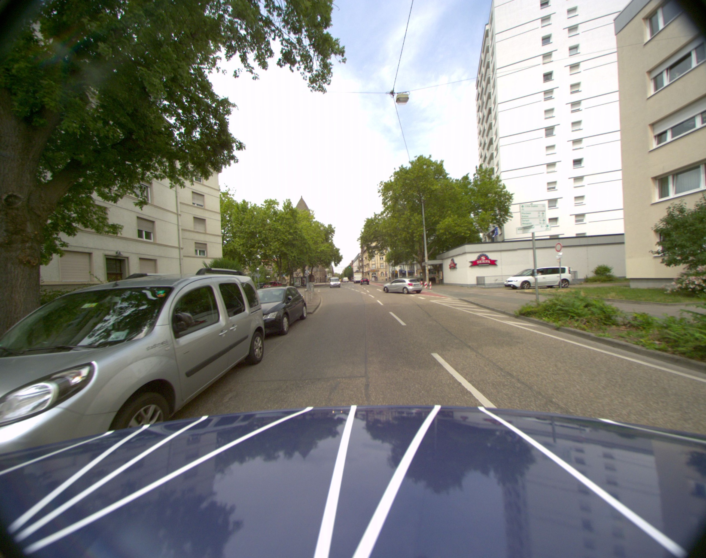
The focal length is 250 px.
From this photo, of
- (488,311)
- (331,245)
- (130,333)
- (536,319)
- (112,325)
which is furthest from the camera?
(331,245)

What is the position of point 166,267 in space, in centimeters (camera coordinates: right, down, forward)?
(-1547, -114, 2047)

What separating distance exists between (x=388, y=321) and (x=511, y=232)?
39.6 m

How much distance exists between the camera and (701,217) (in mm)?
9245

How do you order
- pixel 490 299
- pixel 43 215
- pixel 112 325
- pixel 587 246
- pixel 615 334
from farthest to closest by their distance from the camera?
1. pixel 587 246
2. pixel 490 299
3. pixel 615 334
4. pixel 43 215
5. pixel 112 325

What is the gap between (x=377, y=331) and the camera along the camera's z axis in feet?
26.5

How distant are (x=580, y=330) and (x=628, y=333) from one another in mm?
885

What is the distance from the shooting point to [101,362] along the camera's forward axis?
7.45ft

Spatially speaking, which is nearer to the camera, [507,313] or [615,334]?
[615,334]

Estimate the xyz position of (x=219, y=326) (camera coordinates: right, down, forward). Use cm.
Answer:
(-196, 65, 361)

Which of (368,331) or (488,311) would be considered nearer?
(368,331)

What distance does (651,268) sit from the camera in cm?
1316

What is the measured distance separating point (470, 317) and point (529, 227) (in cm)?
408

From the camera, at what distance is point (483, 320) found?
31.9 ft

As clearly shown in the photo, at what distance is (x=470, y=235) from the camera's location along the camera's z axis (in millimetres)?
32871

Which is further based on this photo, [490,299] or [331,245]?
[331,245]

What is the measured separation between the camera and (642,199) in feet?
43.9

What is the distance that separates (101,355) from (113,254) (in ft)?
62.9

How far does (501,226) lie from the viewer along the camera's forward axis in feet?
121

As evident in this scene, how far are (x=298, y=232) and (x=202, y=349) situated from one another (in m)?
45.4

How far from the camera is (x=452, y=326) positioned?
8.62m

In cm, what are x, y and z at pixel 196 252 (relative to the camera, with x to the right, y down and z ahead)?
(-1900, -351, 2989)

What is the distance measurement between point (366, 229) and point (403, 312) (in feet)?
118
